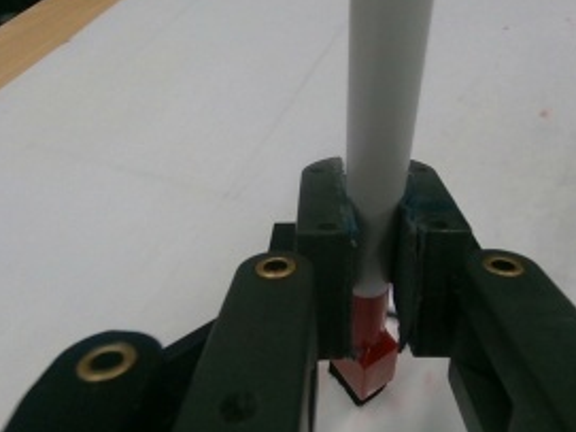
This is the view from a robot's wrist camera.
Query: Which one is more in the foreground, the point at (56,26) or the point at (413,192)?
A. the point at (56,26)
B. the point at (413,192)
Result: B.
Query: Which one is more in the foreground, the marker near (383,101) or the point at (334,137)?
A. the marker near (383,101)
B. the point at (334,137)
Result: A.
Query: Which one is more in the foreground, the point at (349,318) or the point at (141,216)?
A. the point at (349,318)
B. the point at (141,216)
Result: A.
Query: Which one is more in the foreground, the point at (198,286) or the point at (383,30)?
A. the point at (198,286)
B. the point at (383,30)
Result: B.
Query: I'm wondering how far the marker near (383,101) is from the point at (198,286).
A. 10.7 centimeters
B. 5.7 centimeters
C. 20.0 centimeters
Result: A.
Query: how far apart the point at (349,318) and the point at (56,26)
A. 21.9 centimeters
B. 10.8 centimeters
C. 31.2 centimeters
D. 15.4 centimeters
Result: C.
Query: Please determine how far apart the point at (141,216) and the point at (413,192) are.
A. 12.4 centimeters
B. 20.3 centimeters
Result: A.
